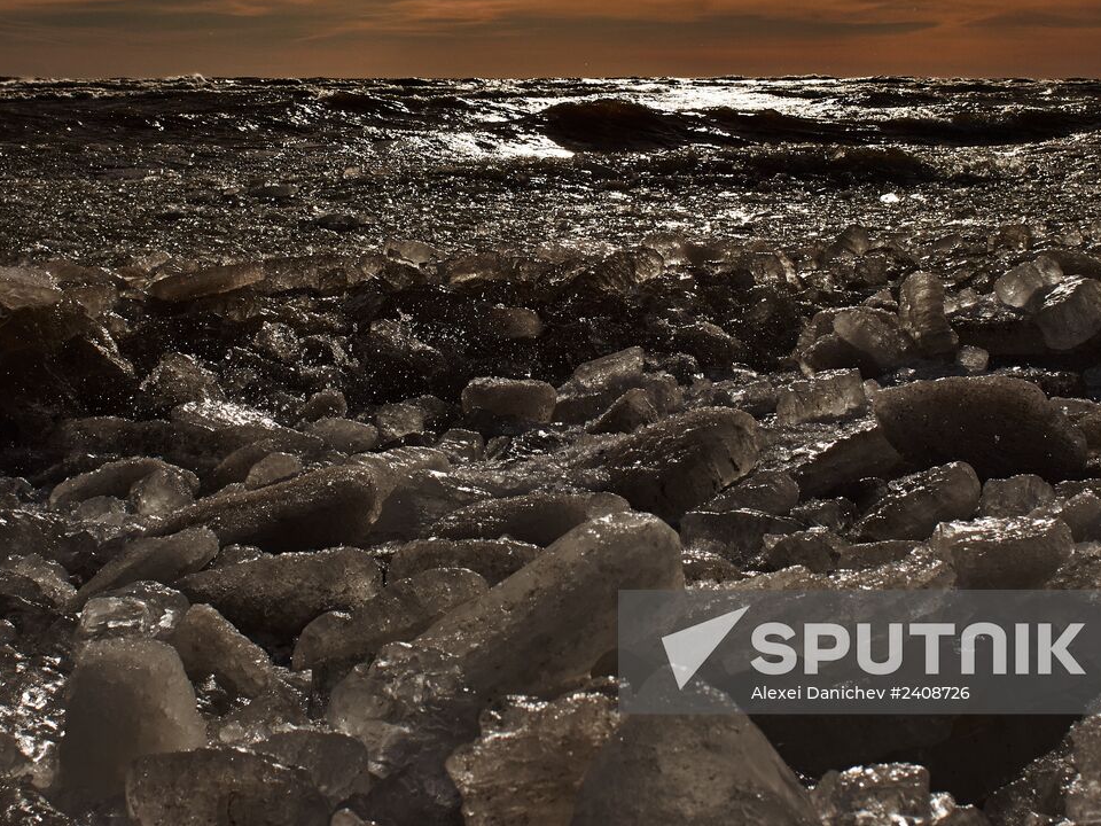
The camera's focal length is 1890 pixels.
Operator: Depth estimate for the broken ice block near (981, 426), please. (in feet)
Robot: 9 ft
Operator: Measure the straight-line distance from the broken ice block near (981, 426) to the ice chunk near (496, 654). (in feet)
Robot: 3 ft
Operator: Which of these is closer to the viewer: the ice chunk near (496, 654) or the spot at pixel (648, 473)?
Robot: the ice chunk near (496, 654)
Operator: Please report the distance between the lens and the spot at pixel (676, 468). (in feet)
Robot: 8 ft
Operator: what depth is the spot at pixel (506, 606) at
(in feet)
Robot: 6 ft
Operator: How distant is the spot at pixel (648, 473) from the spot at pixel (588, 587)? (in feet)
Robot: 2 ft
